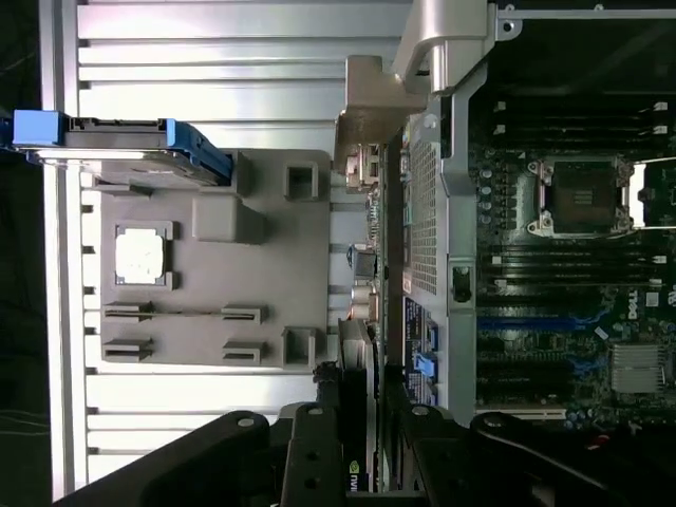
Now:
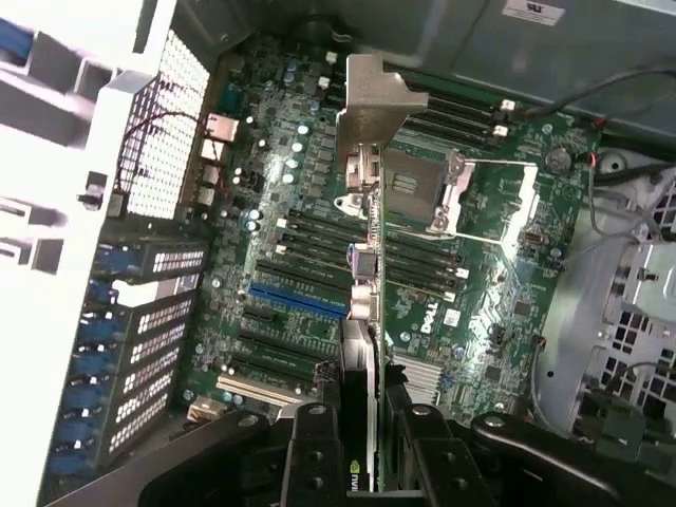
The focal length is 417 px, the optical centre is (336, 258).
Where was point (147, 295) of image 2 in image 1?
hidden
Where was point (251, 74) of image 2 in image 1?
hidden
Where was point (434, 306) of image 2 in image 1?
[634, 294]
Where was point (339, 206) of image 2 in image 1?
[533, 231]
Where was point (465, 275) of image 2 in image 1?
[664, 260]
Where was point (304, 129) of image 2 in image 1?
[489, 173]
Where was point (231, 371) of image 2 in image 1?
[481, 401]
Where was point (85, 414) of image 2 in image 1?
hidden
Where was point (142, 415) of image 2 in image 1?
hidden
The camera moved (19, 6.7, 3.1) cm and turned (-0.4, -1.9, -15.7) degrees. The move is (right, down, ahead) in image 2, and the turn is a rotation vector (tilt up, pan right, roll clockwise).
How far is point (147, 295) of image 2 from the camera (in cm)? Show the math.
In image 1: hidden, so can't triangulate
Estimated depth ≈ 26.0 cm
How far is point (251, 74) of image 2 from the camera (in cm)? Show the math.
In image 1: hidden, so can't triangulate
Estimated depth ≈ 34.2 cm
